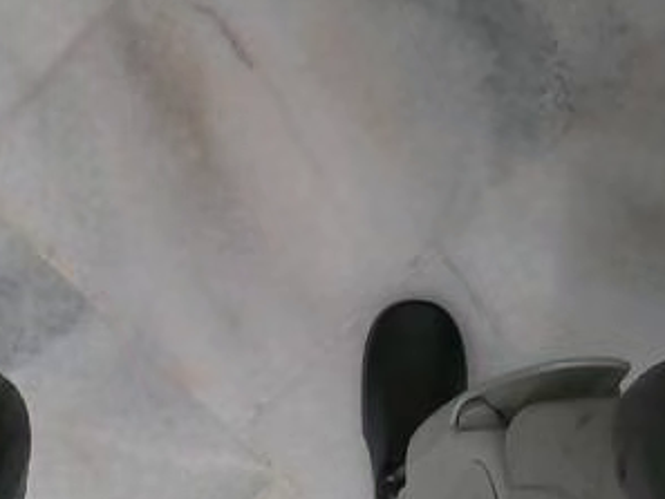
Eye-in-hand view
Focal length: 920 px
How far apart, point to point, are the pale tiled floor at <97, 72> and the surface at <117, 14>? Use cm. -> Approx. 4 cm.
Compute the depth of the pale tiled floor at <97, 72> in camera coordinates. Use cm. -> Approx. 59 cm.
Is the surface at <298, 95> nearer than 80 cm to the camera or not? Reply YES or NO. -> YES.
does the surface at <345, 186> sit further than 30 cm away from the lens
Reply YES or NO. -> YES.
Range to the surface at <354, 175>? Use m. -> Approx. 0.59 m.
